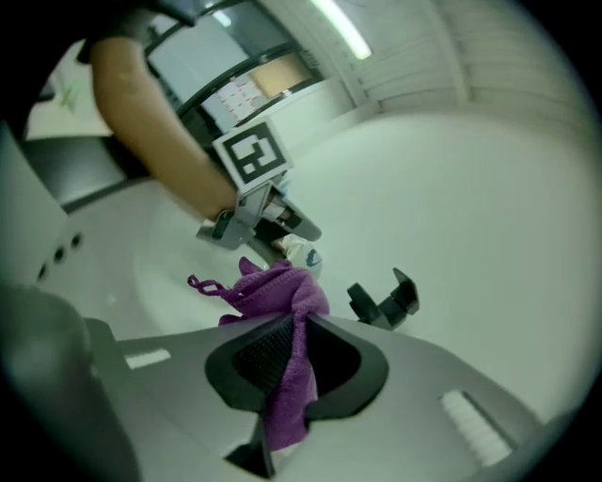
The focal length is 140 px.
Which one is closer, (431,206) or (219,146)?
(219,146)

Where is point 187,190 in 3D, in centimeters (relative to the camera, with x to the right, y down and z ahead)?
(-13.5, -5.9, 13.7)

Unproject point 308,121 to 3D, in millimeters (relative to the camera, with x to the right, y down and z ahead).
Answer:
(106, -1737, 1725)

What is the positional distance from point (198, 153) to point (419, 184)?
1.943ft

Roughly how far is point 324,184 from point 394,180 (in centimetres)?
40.6

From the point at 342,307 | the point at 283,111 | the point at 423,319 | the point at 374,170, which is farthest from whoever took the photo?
the point at 283,111

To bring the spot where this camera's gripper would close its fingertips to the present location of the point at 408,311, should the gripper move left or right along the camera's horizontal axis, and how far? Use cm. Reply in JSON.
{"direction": "right", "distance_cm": 16.7}

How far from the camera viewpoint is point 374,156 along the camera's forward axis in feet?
2.278

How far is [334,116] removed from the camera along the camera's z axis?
1.759m

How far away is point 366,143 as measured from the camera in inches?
36.03

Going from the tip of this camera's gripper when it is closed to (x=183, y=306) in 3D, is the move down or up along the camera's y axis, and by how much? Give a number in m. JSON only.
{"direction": "down", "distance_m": 0.069}

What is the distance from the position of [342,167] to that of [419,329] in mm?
894

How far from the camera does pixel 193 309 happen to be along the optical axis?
0.705ft

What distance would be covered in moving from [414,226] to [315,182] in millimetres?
696

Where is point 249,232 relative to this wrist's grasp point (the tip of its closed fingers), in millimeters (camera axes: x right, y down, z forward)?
(-62, -64, 75)

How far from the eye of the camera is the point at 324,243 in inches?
18.47

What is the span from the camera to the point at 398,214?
0.372 metres

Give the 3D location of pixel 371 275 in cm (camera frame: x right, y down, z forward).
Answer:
(16.4, 8.3, 31.1)

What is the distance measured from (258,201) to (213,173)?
6.3 centimetres

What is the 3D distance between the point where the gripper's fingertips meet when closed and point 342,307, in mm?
240

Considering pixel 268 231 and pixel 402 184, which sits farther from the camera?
pixel 402 184

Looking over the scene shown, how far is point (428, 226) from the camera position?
29.1cm

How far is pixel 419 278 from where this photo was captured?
0.787 feet

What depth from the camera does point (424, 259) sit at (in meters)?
0.254

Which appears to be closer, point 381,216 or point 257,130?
point 257,130

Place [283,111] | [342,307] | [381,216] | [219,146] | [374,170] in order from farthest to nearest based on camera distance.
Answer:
[283,111]
[374,170]
[381,216]
[342,307]
[219,146]

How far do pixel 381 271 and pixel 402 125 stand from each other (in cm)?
132.8
